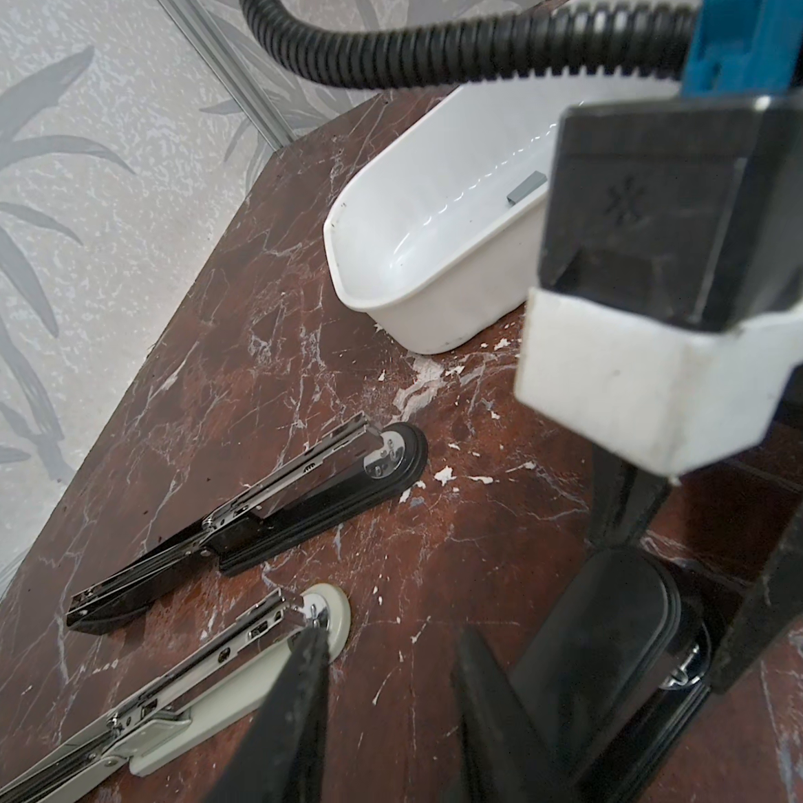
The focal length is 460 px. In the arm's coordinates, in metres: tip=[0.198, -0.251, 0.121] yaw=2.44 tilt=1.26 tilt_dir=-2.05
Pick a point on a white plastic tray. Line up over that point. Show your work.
White plastic tray: at (455, 282)
Spot straight below the gripper: (565, 729)
Error right in the picture ≈ 0.006 m (measured in the arm's xy plane; from this camera angle, the point appears left of the landing spot)
Error up in the picture ≈ 0.180 m
Picture right, in the arm's axes = (cos(yaw), sin(yaw)) = (cos(2.44), sin(2.44)) = (-0.764, 0.645)
Picture up, in the arm's axes = (-sin(yaw), cos(yaw)) = (-0.645, -0.764)
Move = error right × picture right + error up × picture up = 0.006 × (-0.764, 0.645) + 0.180 × (-0.645, -0.764) = (-0.121, -0.134) m
New position = tip + move = (0.198, -0.251) + (-0.121, -0.134) = (0.077, -0.385) m
Distance to move = √((-0.121)² + (-0.134)²) = 0.181 m
Lined up before the move (within 0.02 m)? 0.181 ≥ 0.02, so no
